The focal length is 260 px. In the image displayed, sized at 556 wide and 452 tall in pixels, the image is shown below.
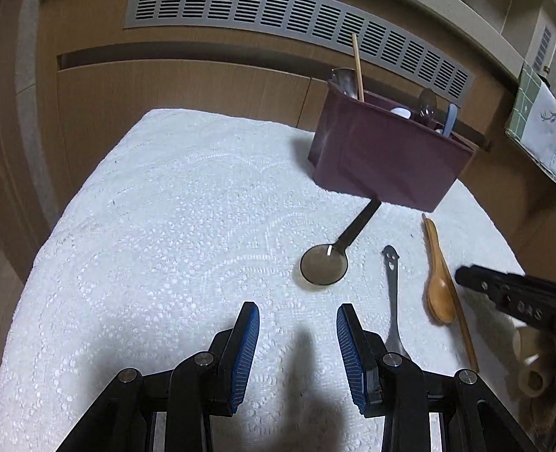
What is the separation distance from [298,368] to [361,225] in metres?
0.15

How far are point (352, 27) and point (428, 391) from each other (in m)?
0.42

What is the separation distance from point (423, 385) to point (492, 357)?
0.19 meters

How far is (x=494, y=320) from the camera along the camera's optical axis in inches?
7.31

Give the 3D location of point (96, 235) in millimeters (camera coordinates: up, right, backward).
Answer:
(-5, -140, -165)

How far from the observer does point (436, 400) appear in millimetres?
57

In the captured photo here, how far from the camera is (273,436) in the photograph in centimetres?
10.0

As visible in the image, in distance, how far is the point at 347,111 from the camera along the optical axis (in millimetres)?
220

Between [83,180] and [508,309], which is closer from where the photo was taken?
[508,309]

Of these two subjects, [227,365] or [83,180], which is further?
[83,180]

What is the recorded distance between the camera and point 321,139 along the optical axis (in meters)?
0.27

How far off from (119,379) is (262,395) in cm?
8.1

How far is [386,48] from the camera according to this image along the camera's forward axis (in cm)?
30.8

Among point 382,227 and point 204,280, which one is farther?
point 382,227

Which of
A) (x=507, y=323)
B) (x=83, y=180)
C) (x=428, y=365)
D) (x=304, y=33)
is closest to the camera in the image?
(x=428, y=365)

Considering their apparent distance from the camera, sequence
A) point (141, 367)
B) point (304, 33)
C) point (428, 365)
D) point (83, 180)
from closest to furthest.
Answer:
point (141, 367) → point (428, 365) → point (304, 33) → point (83, 180)

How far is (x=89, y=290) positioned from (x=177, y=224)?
8.6 centimetres

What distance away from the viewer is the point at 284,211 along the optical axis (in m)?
0.23

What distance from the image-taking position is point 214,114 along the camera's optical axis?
364 mm

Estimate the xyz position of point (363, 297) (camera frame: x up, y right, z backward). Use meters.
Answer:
(-0.053, 0.063, -0.180)

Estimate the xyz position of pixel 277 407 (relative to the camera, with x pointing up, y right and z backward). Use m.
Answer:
(-0.095, -0.002, -0.113)

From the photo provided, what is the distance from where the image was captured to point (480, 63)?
30.0 cm

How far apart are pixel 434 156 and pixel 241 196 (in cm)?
21.3
